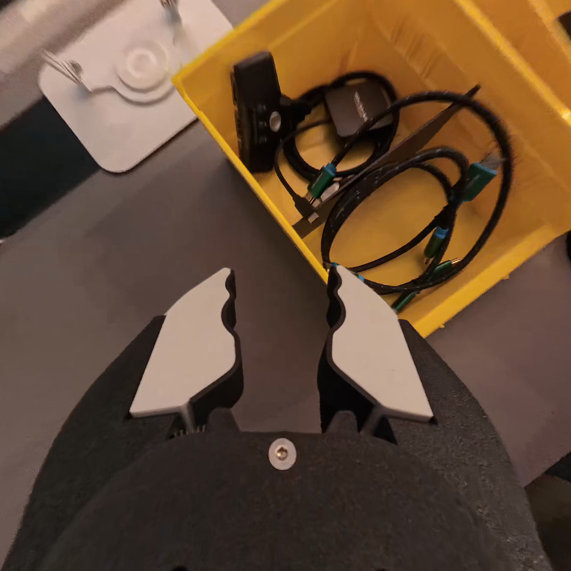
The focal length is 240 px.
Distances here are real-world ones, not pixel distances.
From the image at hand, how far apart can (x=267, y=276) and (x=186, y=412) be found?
0.717 ft

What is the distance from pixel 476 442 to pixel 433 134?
0.286 metres

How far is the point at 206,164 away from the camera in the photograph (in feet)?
0.928

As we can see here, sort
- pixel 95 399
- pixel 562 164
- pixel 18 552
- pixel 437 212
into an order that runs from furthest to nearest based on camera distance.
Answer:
pixel 437 212 → pixel 562 164 → pixel 95 399 → pixel 18 552

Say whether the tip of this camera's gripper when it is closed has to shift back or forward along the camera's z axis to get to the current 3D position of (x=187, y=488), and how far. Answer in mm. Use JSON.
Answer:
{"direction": "back", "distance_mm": 100}

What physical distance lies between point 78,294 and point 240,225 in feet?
0.670

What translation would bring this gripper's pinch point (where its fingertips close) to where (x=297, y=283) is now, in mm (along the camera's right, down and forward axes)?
(15, 7, 130)

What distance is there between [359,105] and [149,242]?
0.278 metres

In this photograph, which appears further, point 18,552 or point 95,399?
point 95,399

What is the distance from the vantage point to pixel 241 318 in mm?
274

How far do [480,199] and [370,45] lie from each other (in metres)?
0.203

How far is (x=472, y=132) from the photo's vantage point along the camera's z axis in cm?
22.8

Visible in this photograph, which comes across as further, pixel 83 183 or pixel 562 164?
pixel 83 183

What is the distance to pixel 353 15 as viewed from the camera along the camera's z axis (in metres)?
0.232

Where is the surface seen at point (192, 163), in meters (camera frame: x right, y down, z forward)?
(-0.110, -0.144, 0.283)

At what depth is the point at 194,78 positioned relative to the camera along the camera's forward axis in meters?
0.189

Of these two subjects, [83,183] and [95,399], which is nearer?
[95,399]

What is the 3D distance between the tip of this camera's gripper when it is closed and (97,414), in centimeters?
10.4

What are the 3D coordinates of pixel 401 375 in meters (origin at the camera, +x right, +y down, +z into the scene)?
(0.034, 0.026, 0.070)

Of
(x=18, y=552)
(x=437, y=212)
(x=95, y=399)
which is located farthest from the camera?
(x=437, y=212)

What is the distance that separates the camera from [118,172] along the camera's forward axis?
28.4 centimetres

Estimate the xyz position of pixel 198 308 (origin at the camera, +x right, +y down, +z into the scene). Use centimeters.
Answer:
(-3.4, 0.9, 9.5)

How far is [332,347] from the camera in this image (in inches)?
3.11

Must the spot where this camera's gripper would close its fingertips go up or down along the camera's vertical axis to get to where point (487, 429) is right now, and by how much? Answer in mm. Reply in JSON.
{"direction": "down", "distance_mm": 43}

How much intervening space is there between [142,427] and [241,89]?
24.1cm

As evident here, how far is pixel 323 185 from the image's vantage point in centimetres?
23.4

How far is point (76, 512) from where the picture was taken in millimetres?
44
